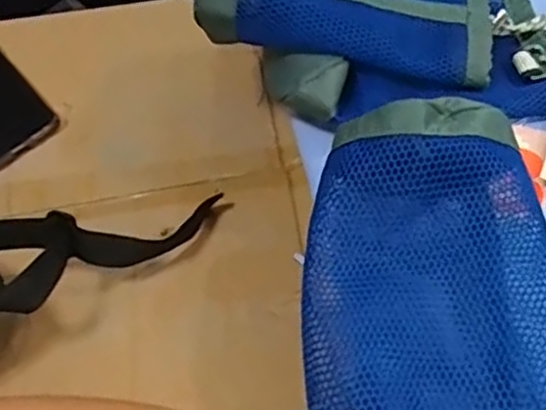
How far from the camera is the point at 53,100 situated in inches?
23.16

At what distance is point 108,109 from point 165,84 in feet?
0.17

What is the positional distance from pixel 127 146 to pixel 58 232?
14.0 centimetres

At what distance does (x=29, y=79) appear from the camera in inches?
24.26

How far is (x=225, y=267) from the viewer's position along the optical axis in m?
0.48

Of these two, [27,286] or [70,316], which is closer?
[27,286]

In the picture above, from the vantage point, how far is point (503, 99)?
0.47m

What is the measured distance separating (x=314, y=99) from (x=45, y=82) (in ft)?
0.92

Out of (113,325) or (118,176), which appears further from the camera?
(118,176)

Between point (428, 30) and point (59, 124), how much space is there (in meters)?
0.31

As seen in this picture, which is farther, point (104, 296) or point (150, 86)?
point (150, 86)

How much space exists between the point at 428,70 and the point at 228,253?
0.19 metres

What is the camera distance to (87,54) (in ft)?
2.03

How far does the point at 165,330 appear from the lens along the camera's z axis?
0.45 m

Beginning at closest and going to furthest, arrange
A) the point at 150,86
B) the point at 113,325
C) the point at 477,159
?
1. the point at 477,159
2. the point at 113,325
3. the point at 150,86

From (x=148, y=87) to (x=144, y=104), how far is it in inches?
0.63

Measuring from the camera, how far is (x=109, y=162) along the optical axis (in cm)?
57.6

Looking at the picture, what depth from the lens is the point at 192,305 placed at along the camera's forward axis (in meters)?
0.46

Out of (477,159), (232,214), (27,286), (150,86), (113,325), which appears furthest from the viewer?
(150,86)

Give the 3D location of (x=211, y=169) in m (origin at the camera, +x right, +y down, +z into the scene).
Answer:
(-0.049, -0.028, 0.559)

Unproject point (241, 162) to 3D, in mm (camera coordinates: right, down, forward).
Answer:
(-25, -34, 557)

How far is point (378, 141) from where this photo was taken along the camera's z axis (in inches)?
14.59

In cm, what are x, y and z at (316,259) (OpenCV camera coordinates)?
(2.4, 2.9, 37.4)
